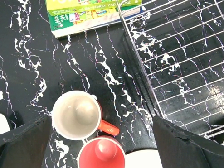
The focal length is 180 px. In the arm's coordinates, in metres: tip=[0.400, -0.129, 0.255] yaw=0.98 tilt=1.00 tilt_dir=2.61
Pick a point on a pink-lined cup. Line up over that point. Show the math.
Pink-lined cup: pixel (101, 162)
Spot straight below the gripper: (111, 119)
Error right in the picture ≈ -0.021 m
Error up in the picture ≈ -0.089 m
Picture right, in the arm's axes = (cos(yaw), sin(yaw)) = (cos(0.98), sin(0.98)) = (0.557, 0.830)
Picture up, in the arm's axes = (-sin(yaw), cos(yaw)) = (-0.830, 0.557)
Move = error right × picture right + error up × picture up = -0.021 × (0.557, 0.830) + (-0.089) × (-0.830, 0.557) = (0.062, -0.067) m
Goal = tip + move = (0.400, -0.129) + (0.062, -0.067) = (0.462, -0.196) m
Distance to move = √(0.062² + (-0.067)²) = 0.091 m
Lined up to begin with (within 0.02 m)? 0.091 ≥ 0.02, so no
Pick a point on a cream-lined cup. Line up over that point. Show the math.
Cream-lined cup: pixel (75, 114)
Spot straight below the gripper: (111, 119)
Error right in the picture ≈ -0.080 m
Error up in the picture ≈ 0.009 m
Picture right, in the arm's axes = (cos(yaw), sin(yaw)) = (cos(0.98), sin(0.98)) = (0.557, 0.830)
Picture up, in the arm's axes = (-sin(yaw), cos(yaw)) = (-0.830, 0.557)
Move = error right × picture right + error up × picture up = -0.080 × (0.557, 0.830) + 0.009 × (-0.830, 0.557) = (-0.052, -0.061) m
Goal = tip + move = (0.400, -0.129) + (-0.052, -0.061) = (0.348, -0.190) m
Distance to move = √((-0.052)² + (-0.061)²) = 0.080 m
Lined up to begin with (within 0.02 m)? 0.080 ≥ 0.02, so no
